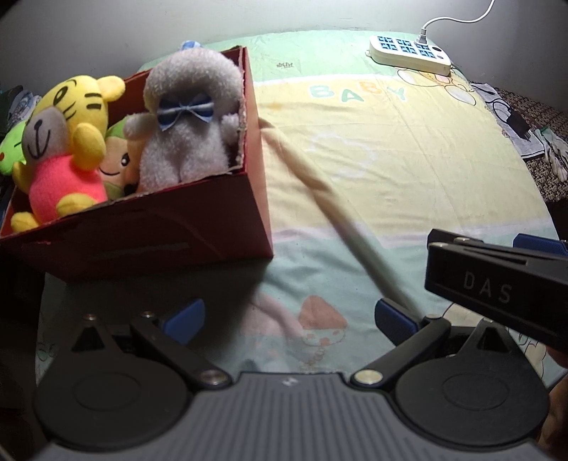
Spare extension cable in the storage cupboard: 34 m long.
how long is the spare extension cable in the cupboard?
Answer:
34 m
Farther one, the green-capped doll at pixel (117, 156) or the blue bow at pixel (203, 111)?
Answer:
the green-capped doll
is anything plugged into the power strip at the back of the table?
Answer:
Yes, a white plug.
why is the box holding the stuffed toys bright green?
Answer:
It isn't green, the box holding the toys is dark red.
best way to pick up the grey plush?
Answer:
Gently squeeze its body and lift straight up.
